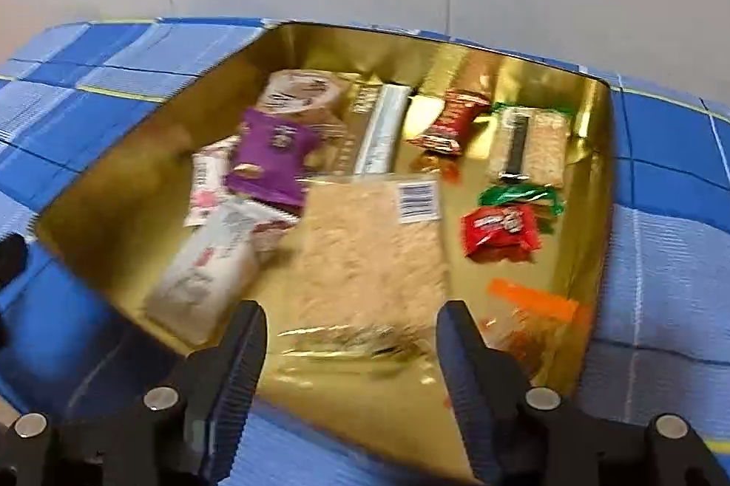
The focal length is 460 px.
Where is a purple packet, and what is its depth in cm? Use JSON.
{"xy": [271, 149], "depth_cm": 27.6}
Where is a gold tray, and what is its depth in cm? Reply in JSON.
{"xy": [115, 226], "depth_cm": 27.2}
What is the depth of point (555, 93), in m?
0.301
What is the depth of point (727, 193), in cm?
25.4
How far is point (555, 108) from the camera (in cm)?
30.7
